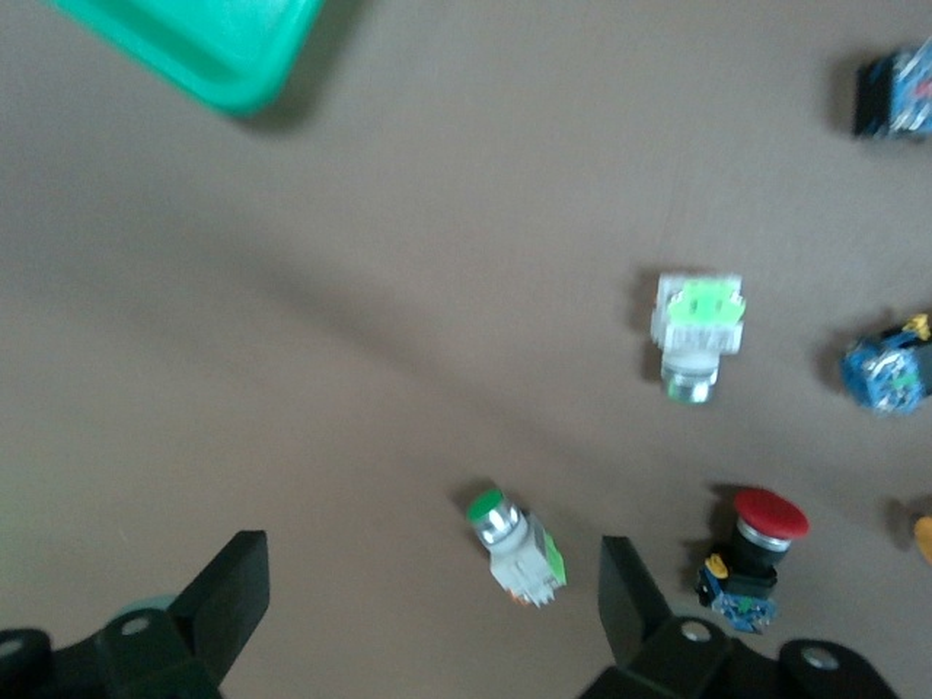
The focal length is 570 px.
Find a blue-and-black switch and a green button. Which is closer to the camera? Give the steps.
Blue-and-black switch: pixel (897, 96), depth ≈ 23.8 cm
Green button: pixel (516, 542), depth ≈ 31.0 cm
Depths: 23.8 < 31.0
Closer: blue-and-black switch
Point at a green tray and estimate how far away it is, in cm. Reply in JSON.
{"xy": [204, 42], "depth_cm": 26.9}
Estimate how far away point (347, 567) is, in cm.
35.8
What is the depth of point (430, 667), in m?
0.379
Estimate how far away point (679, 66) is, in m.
0.264
